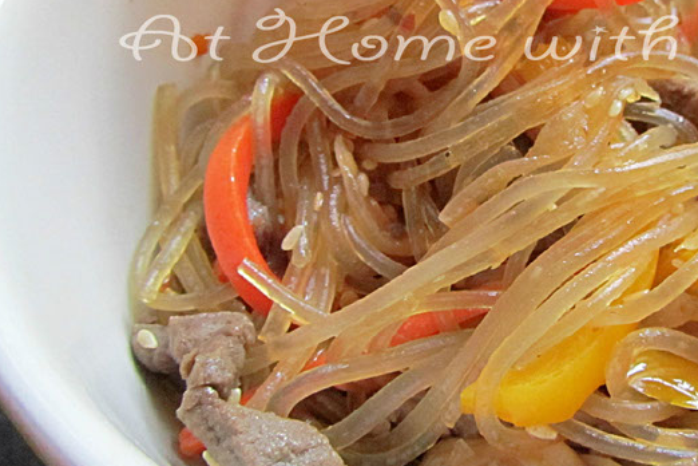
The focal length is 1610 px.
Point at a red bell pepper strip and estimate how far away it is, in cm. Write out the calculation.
Location: (233, 200)
Edges: (241, 299), (246, 117)
Span in pixels = √((246 - 241)² + (299 - 117)²) = 182 px
Actual span ≈ 2.3 cm
Distance from the camera = focal length · actual span / span in pixels = 1610 · 2.3 / 182 = 20.3 cm
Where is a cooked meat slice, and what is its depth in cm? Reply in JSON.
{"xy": [278, 454], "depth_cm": 17.8}
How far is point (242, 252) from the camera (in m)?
0.200
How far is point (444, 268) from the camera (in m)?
0.191
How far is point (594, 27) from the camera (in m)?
0.214
